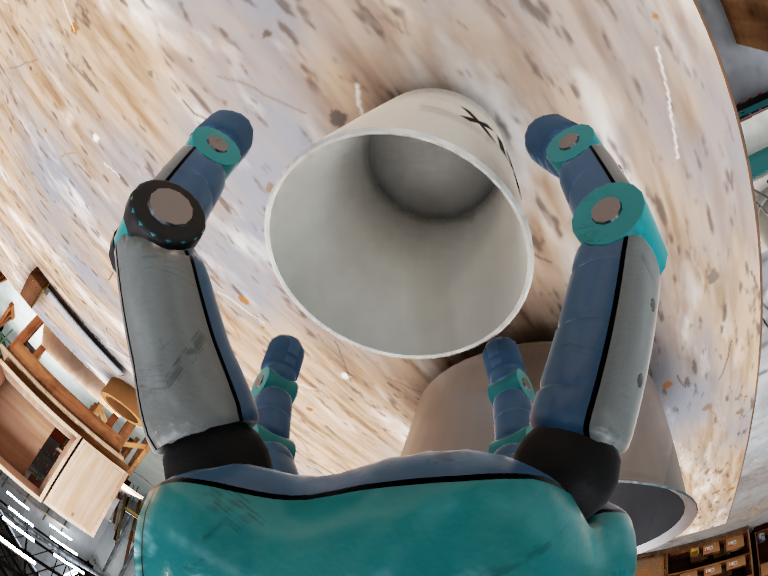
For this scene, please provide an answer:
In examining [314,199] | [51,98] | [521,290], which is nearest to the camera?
[521,290]

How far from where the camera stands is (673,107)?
140mm

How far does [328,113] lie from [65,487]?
2.818 meters

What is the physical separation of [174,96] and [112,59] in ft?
0.224

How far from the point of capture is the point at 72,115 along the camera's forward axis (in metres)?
0.228

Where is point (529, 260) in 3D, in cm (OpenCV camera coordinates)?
(4.3, -0.8, 10.8)

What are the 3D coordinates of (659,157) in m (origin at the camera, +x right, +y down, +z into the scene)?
(0.145, -0.069, 0.159)

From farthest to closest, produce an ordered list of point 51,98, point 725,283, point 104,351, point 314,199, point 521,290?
point 104,351, point 51,98, point 725,283, point 314,199, point 521,290

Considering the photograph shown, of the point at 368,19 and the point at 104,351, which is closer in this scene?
the point at 368,19

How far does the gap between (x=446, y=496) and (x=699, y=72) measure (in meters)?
0.216

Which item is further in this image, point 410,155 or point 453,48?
point 410,155

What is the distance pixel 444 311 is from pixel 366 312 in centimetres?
3.3

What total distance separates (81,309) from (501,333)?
542mm

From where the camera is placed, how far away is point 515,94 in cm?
16.4

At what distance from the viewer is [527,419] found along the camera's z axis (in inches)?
4.70

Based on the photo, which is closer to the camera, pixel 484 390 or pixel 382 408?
pixel 484 390

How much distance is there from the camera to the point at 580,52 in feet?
0.463

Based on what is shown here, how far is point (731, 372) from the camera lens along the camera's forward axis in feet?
0.747

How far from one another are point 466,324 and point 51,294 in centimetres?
58.9

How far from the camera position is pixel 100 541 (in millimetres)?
14169

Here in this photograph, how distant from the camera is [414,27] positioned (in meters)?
0.155

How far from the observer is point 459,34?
15.2cm

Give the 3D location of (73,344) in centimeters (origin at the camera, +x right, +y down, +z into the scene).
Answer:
(-56.2, 10.2, 53.6)
